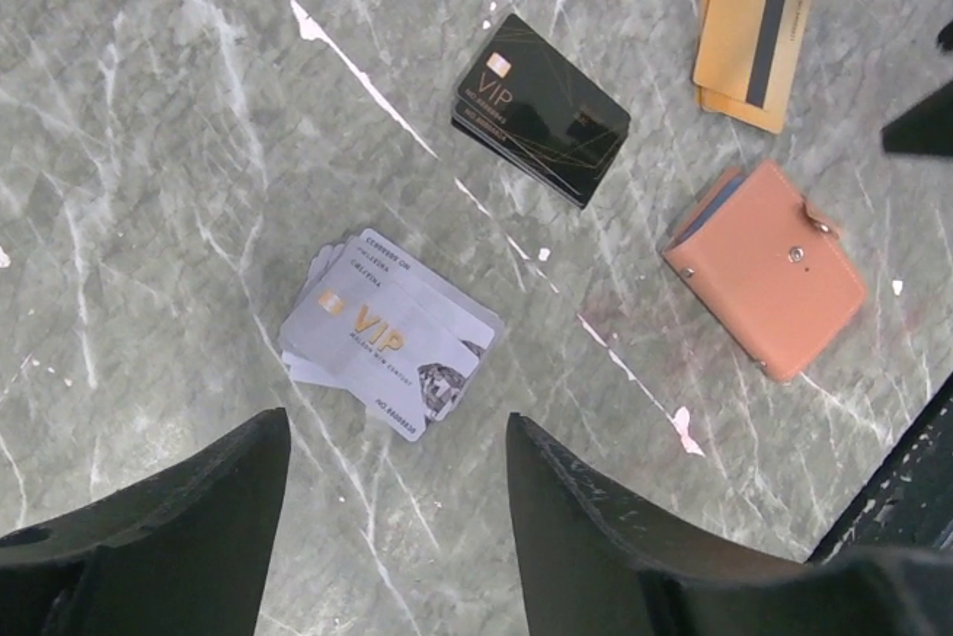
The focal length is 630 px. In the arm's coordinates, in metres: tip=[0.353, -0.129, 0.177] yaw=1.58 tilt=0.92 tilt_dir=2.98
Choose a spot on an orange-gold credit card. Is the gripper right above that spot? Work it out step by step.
Orange-gold credit card: at (734, 95)
Going straight down, the gripper lands at: (335, 393)
Error right in the image ≈ 0.223 m
Error up in the image ≈ 0.171 m
Image right, in the arm's axes = (cos(yaw), sin(yaw)) = (cos(1.58), sin(1.58)) = (-0.009, 1.000)
Image up, in the arm's axes = (-sin(yaw), cos(yaw)) = (-1.000, -0.009)
Move = error right * image right + error up * image up = 0.223 * (-0.009, 1.000) + 0.171 * (-1.000, -0.009) = (-0.173, 0.221) m
Target = tip + move = (0.353, -0.129) + (-0.173, 0.221) = (0.180, 0.092) m
Length of the move = sqrt((-0.173)^2 + 0.221^2) = 0.281 m
Lined up (within 0.02 m)? 0.281 >= 0.02, so no
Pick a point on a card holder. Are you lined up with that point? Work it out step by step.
Card holder: at (755, 255)
Going straight down, the gripper lands at: (335, 393)
Error right in the image ≈ 0.229 m
Error up in the image ≈ 0.078 m
Image right, in the arm's axes = (cos(yaw), sin(yaw)) = (cos(1.58), sin(1.58)) = (-0.009, 1.000)
Image up, in the arm's axes = (-sin(yaw), cos(yaw)) = (-1.000, -0.009)
Move = error right * image right + error up * image up = 0.229 * (-0.009, 1.000) + 0.078 * (-1.000, -0.009) = (-0.080, 0.228) m
Target = tip + move = (0.353, -0.129) + (-0.080, 0.228) = (0.273, 0.099) m
Length of the move = sqrt((-0.080)^2 + 0.228^2) = 0.242 m
Lined up (within 0.02 m)? 0.242 >= 0.02, so no
